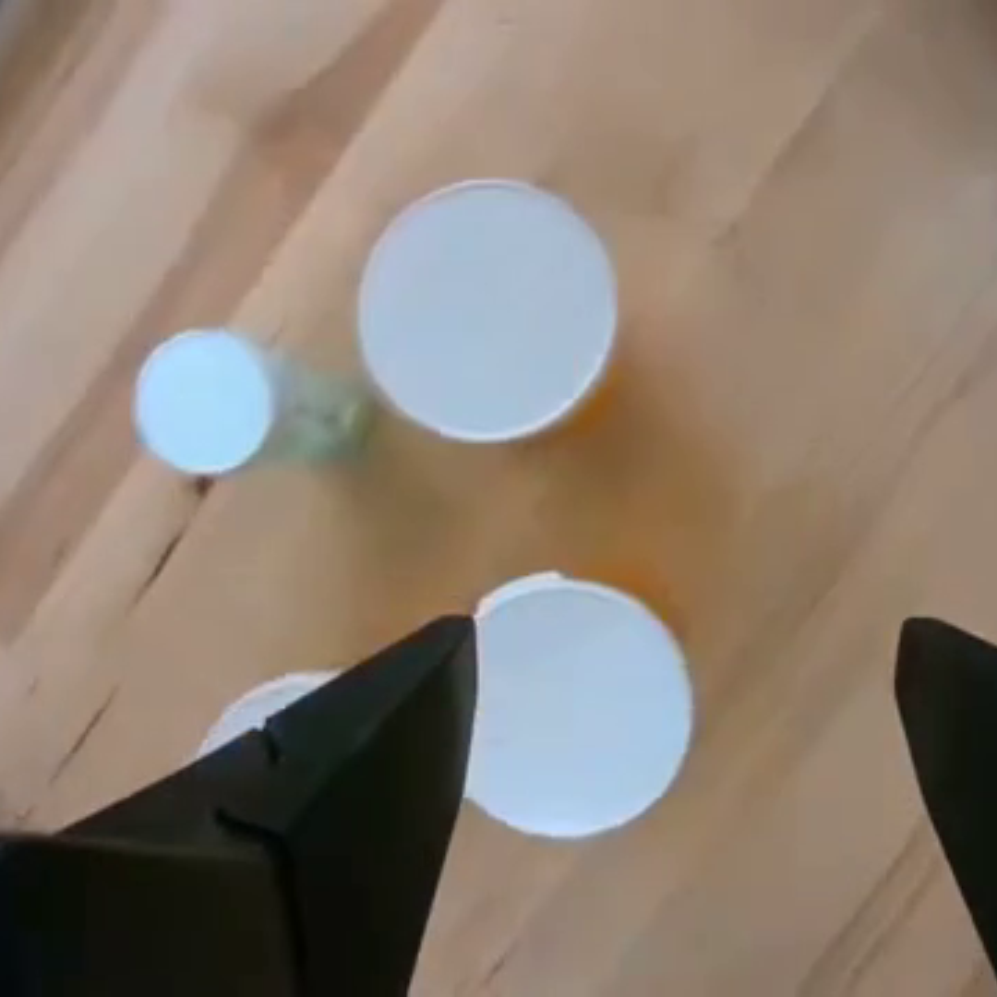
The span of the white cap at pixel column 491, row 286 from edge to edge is 4.4cm.
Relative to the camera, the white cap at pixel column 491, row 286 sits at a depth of 15.3cm.
